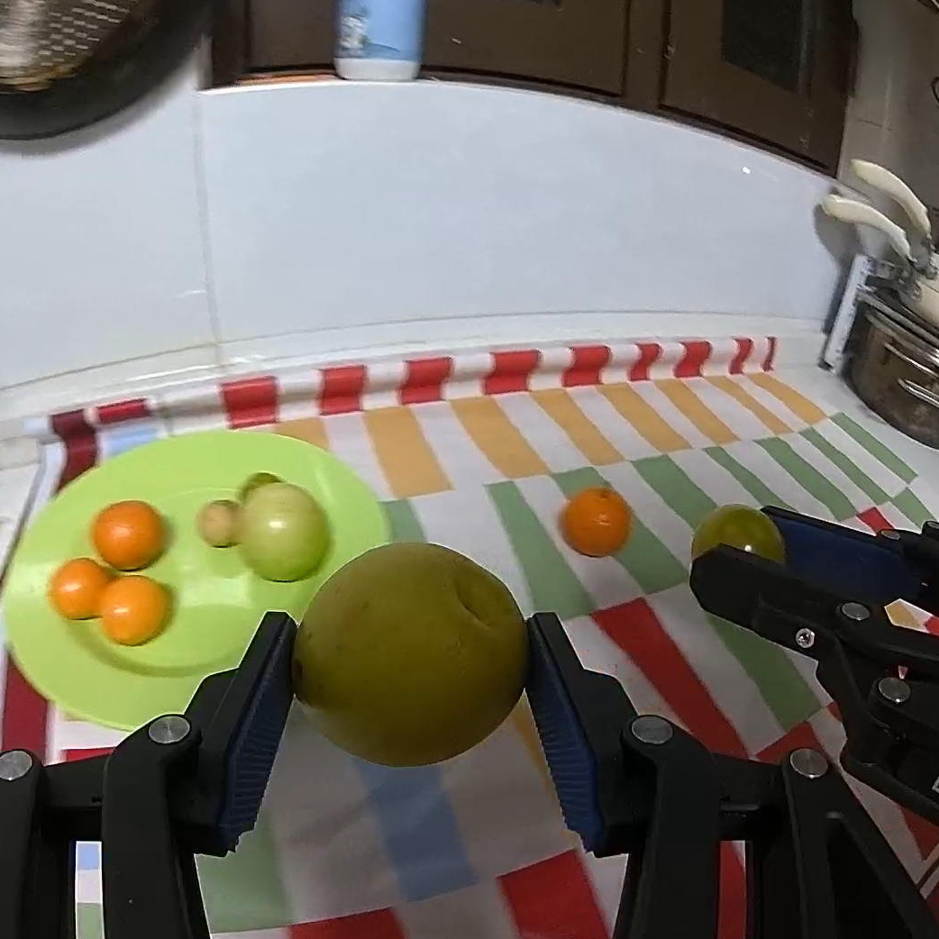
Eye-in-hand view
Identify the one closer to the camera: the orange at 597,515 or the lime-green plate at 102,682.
I'd say the lime-green plate.
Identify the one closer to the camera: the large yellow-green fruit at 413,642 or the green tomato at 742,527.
I'd say the large yellow-green fruit.
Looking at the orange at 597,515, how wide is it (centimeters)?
Approximately 4 centimeters.
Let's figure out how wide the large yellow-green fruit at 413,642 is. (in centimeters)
Approximately 5 centimeters.
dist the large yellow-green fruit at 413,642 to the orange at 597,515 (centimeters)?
Around 22 centimeters, point to point.
